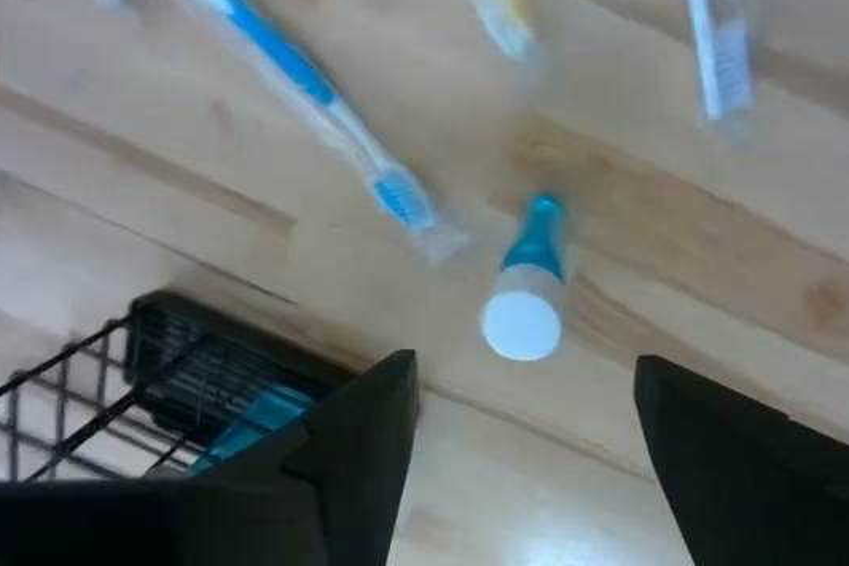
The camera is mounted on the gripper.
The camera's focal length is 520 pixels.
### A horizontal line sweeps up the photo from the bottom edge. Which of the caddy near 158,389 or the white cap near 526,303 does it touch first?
the caddy

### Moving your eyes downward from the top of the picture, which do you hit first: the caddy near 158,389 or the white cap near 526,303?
the white cap

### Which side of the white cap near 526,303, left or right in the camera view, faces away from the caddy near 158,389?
right

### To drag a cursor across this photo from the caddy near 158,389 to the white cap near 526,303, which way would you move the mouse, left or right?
right

